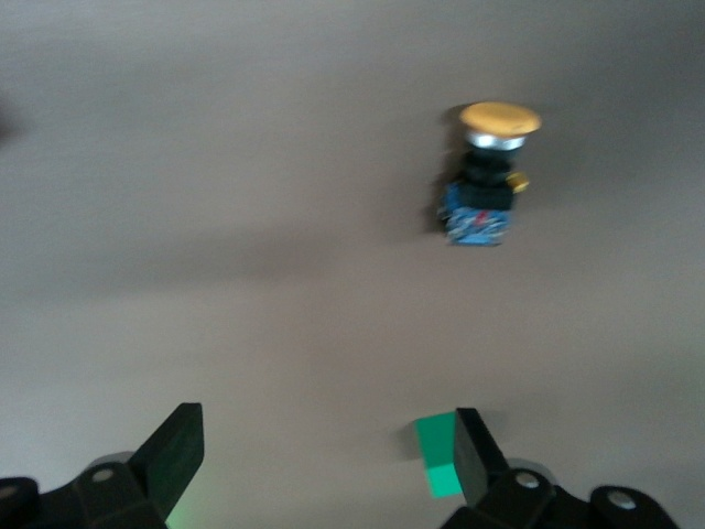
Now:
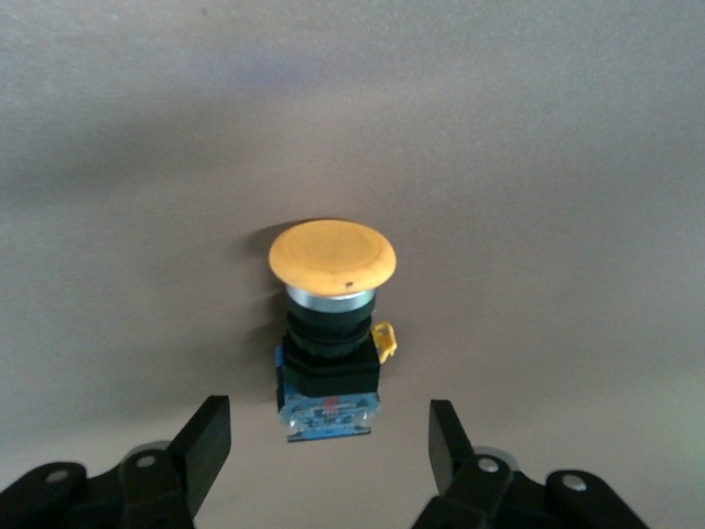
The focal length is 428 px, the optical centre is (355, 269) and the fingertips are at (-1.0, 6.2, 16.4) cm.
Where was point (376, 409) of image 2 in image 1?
[507, 225]
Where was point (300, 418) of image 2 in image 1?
[461, 226]
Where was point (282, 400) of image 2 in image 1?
[450, 215]
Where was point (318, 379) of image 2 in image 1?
[479, 196]
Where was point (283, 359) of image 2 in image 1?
[457, 185]
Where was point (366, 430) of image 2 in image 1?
[498, 241]
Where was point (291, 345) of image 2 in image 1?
[464, 178]
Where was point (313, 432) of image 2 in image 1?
[466, 238]
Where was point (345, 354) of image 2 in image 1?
[499, 182]
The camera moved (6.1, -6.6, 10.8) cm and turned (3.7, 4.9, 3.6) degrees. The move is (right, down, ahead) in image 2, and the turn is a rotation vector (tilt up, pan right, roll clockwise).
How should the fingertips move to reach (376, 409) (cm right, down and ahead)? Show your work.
In image 1: (507, 225)
Lens distortion: small
Corrected for the turn = (507, 225) rotated by (-3.7, -4.9, -3.6) degrees = (464, 246)
Parallax in y = 246 − 409 = -163 px
Pixels from centre = 246 − 269 = -23 px
Depth = (focal length × move down − pixels from centre × move ahead) ÷ parallax = (428 × (-6.6) − (-23) × 10.8) ÷ (-163) = (-2824.8 − (-248.4)) ÷ (-163) = -2576.4 ÷ (-163) = 15.8 cm
Right of the camera = (x − centre x) × depth ÷ focal length = (376 − 355) × 15.8 ÷ 428 = 0.8 cm
Down from the camera = (y − centre y) × depth ÷ focal length = (409 − 269) × 15.8 ÷ 428 = 5.2 cm
From the fingertips = (right, down, depth) − fingertips = (0.8, 5.2, 15.8) − (-1.0, 6.2, 16.4) = (1.8, -1.0, -0.6) cm
Would closing now pinch that exact spot? maybe
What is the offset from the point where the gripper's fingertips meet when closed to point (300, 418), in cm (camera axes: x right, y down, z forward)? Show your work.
In image 1: (461, 226)
Lens distortion: small
Corrected for the turn = (461, 226) rotated by (-3.7, -4.9, -3.6) degrees = (421, 249)
Parallax in y = 249 − 418 = -169 px
Pixels from centre = 249 − 269 = -20 px
Depth = (focal length × move down − pixels from centre × move ahead) ÷ parallax = (428 × (-6.6) − (-20) × 10.8) ÷ (-169) = (-2824.8 − (-216)) ÷ (-169) = -2608.8 ÷ (-169) = 15.4 cm
Right of the camera = (x − centre x) × depth ÷ focal length = (300 − 355) × 15.4 ÷ 428 = -2.0 cm
Down from the camera = (y − centre y) × depth ÷ focal length = (418 − 269) × 15.4 ÷ 428 = 5.4 cm
From the fingertips = (right, down, depth) − fingertips = (-2.0, 5.4, 15.4) − (-1.0, 6.2, 16.4) = (-1.0, -0.8, -1.0) cm
Would closing now pinch that exact spot? yes
